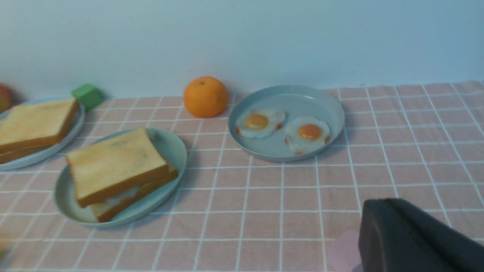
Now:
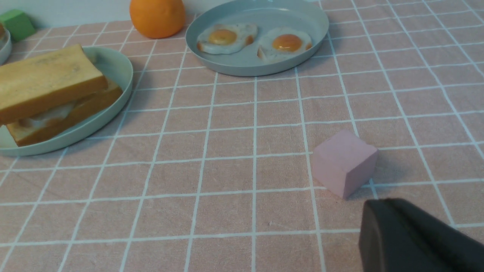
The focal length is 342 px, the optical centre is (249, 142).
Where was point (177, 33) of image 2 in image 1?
[220, 114]
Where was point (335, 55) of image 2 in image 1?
[348, 145]
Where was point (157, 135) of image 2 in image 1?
[204, 214]
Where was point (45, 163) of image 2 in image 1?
[119, 233]
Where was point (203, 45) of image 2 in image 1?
[241, 129]
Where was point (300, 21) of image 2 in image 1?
[320, 109]
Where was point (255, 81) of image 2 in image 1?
[283, 166]
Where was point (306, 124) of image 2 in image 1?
[323, 211]
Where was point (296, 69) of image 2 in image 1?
[316, 157]
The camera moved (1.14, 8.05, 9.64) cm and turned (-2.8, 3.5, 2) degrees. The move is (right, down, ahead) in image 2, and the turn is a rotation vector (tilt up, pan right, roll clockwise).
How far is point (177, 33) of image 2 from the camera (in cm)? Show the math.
In image 1: (220, 114)
Lens distortion: small
Without the rotation = (220, 114) rotated by (2.8, -3.5, -2) degrees = (197, 98)
Shift in y = 98 - 33 = 65 px
Pixels from centre = 98 - 142 = -44 px
Depth = (focal length · move down - pixels from centre · move ahead) / shift = (342 · 8.05 - (-44) · 9.64) / 65 = (2753.1 - (-424.16)) / 65 = 3177.26 / 65 = 48.9 cm
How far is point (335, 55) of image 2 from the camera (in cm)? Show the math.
In image 1: (348, 145)
Lens distortion: small
Without the rotation = (348, 145) rotated by (2.8, -3.5, -2) degrees = (326, 125)
Shift in y = 125 - 55 = 70 px
Pixels from centre = 125 - 142 = -17 px
Depth = (focal length · move down - pixels from centre · move ahead) / shift = (342 · 8.05 - (-17) · 9.64) / 70 = (2753.1 - (-163.88)) / 70 = 2916.98 / 70 = 41.7 cm
